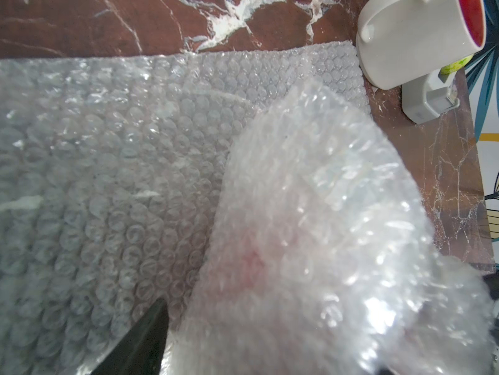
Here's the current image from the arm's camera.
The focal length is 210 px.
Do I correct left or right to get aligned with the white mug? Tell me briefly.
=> Confirmed: right.
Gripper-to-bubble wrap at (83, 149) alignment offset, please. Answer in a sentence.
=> The offset is 3.1 inches left and 2.2 inches up.
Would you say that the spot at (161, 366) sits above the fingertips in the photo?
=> No.
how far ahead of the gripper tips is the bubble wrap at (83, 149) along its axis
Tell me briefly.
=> 1.6 inches from the fingertips.
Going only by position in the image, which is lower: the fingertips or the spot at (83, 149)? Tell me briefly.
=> The fingertips are lower in the image.
